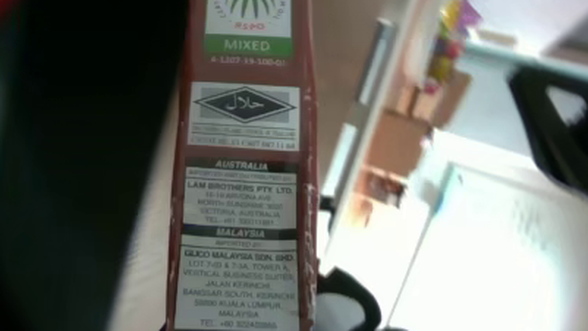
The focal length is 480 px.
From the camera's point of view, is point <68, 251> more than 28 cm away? no
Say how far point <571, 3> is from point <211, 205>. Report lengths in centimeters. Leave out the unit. 137.3
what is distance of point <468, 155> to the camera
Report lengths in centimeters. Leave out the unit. 285.8
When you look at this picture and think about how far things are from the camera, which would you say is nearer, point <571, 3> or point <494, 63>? point <571, 3>
